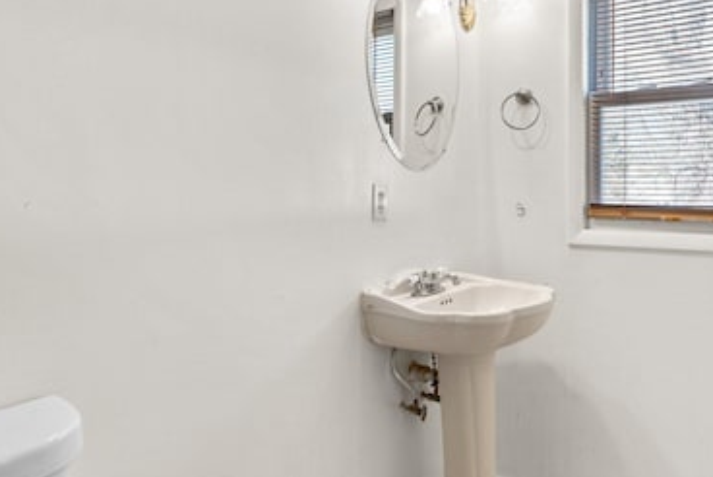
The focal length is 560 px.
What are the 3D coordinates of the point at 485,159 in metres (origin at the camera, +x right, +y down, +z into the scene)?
(0.54, -0.33, 2.24)

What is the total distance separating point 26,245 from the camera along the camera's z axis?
1035 millimetres

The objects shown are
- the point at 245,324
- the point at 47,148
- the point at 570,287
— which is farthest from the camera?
the point at 570,287

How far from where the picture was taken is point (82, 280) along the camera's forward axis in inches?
43.7

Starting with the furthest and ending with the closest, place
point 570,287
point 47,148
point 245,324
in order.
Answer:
1. point 570,287
2. point 245,324
3. point 47,148

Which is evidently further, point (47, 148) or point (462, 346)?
point (462, 346)

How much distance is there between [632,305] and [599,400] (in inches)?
15.0

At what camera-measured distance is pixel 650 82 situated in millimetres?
1879

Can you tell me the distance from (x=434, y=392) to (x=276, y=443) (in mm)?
631

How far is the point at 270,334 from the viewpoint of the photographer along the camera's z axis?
4.81 ft

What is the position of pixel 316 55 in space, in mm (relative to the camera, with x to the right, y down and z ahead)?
(-102, -509, 1540)

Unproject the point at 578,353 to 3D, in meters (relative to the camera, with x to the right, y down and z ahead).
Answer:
(0.84, 0.43, 2.05)

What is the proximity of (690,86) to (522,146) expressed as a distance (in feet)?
2.12

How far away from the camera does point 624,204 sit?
1.98 m

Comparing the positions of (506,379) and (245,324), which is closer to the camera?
(245,324)

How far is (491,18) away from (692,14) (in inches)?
29.9

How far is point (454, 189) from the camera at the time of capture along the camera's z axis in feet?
6.92

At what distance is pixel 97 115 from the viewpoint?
111 centimetres

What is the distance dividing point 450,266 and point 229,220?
1003 mm

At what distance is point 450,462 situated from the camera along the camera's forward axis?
1799 millimetres

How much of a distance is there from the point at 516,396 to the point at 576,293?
497mm

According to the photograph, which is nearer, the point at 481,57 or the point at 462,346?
the point at 462,346

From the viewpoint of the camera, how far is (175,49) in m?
1.22
